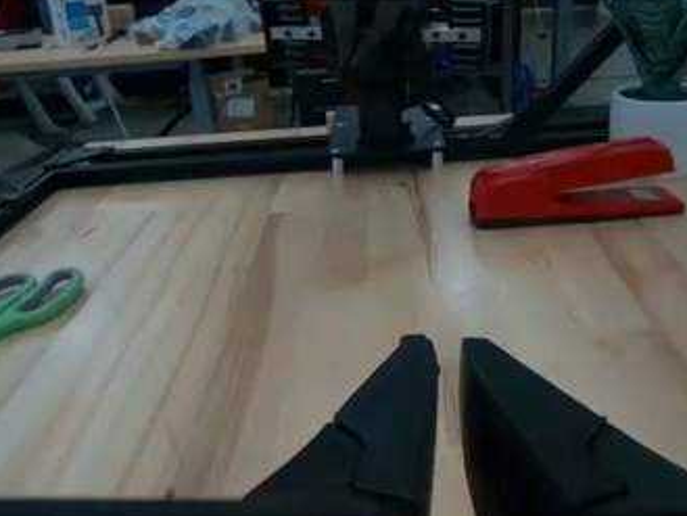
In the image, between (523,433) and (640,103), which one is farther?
(640,103)

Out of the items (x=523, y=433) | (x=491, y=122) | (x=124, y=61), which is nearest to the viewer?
(x=523, y=433)

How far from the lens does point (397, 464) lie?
0.214 feet

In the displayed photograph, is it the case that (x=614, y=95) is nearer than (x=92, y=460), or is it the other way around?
(x=92, y=460)

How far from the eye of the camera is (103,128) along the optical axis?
11.343ft

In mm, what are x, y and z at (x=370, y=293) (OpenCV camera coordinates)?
(20, 25, 483)

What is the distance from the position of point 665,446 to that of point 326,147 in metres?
0.526

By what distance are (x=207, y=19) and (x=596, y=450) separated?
227.1 centimetres

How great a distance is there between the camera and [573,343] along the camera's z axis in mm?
403

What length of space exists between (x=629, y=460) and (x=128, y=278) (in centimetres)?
51.4

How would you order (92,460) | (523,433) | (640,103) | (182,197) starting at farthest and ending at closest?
(182,197), (640,103), (92,460), (523,433)

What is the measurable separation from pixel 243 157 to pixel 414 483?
71.2cm

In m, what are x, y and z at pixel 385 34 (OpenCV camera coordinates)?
(0.034, -0.176, 0.531)

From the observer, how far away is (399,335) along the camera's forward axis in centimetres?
43.0

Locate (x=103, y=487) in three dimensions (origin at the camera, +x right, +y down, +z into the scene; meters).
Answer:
(-0.115, 0.111, 0.334)

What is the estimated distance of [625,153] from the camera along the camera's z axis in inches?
21.39

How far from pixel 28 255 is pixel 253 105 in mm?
3508

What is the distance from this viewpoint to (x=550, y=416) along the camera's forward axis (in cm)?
7.5

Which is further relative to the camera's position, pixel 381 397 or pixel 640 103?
pixel 640 103

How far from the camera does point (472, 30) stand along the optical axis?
0.548 metres

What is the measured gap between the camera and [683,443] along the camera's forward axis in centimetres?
31.6

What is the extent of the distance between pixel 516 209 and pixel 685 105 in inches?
8.28

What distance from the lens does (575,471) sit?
0.063 metres
